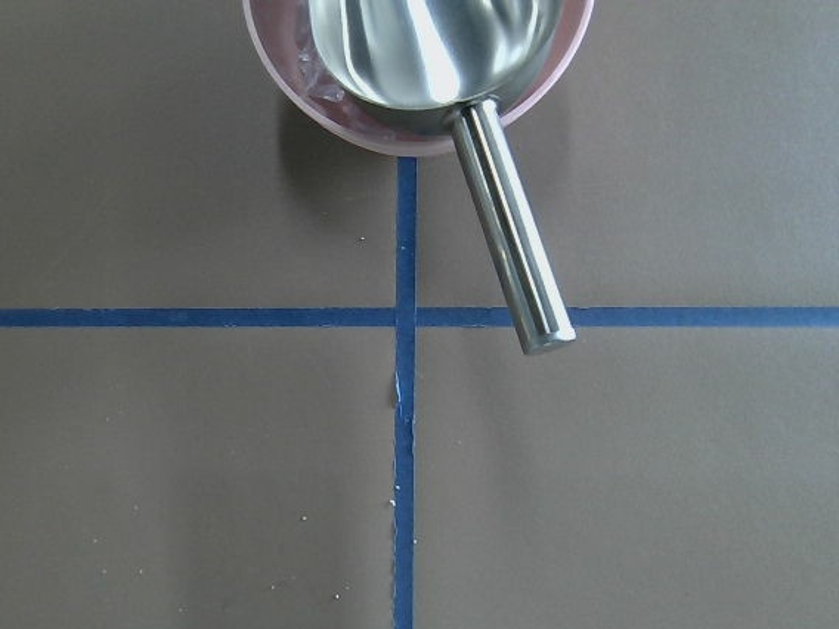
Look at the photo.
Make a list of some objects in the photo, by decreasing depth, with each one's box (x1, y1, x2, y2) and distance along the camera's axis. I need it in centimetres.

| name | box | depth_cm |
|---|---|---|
| pink bowl | [242, 0, 594, 157] | 30.8 |
| metal scoop | [309, 0, 576, 354] | 27.1 |

